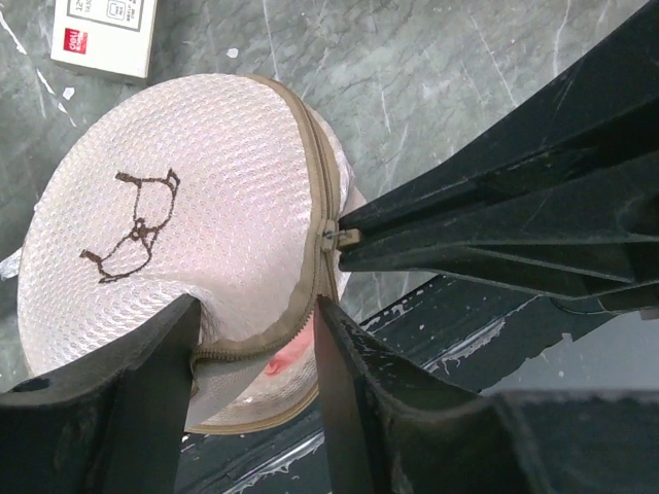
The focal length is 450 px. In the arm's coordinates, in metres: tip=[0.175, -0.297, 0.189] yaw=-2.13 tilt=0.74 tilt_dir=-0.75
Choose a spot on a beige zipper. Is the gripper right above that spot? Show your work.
Beige zipper: pixel (262, 345)
Where the gripper would land: (256, 301)
Gap right in the picture ≈ 0.000 m
Gap up in the picture ≈ -0.007 m
Picture right, in the arm's axes = (cos(yaw), sin(yaw)) = (cos(-2.13), sin(-2.13)) = (-0.531, -0.848)
Picture up, in the arm's axes = (-sin(yaw), cos(yaw)) = (0.848, -0.531)
Move = gap right · picture right + gap up · picture up = 0.000 · (-0.531, -0.848) + (-0.007) · (0.848, -0.531) = (-0.006, 0.004) m
Target = tip + move = (0.175, -0.297) + (-0.006, 0.004) = (0.169, -0.293) m
Length of the move = √((-0.006)² + 0.004²) = 0.007 m
Lined up (within 0.02 m)? 0.007 < 0.02, so yes
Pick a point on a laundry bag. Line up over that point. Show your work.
Laundry bag: pixel (198, 195)
Where the gripper would land: (256, 301)
Gap right in the picture ≈ -0.018 m
Gap up in the picture ≈ 0.035 m
Picture right, in the arm's axes = (cos(yaw), sin(yaw)) = (cos(-2.13), sin(-2.13)) = (-0.531, -0.848)
Picture up, in the arm's axes = (-sin(yaw), cos(yaw)) = (0.848, -0.531)
Move = gap right · picture right + gap up · picture up = -0.018 · (-0.531, -0.848) + 0.035 · (0.848, -0.531) = (0.039, -0.003) m
Target = tip + move = (0.175, -0.297) + (0.039, -0.003) = (0.214, -0.300) m
Length of the move = √(0.039² + (-0.003)²) = 0.039 m
Lined up before moving (within 0.02 m)? 0.039 ≥ 0.02, so no
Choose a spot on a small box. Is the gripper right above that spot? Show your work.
Small box: pixel (104, 28)
Where the gripper would land: (256, 301)
Gap right in the picture ≈ -0.072 m
Gap up in the picture ≈ 0.126 m
Picture right, in the arm's axes = (cos(yaw), sin(yaw)) = (cos(-2.13), sin(-2.13)) = (-0.531, -0.848)
Picture up, in the arm's axes = (-sin(yaw), cos(yaw)) = (0.848, -0.531)
Move = gap right · picture right + gap up · picture up = -0.072 · (-0.531, -0.848) + 0.126 · (0.848, -0.531) = (0.145, -0.006) m
Target = tip + move = (0.175, -0.297) + (0.145, -0.006) = (0.320, -0.303) m
Length of the move = √(0.145² + (-0.006)²) = 0.145 m
Lined up (within 0.02 m)? 0.145 ≥ 0.02, so no
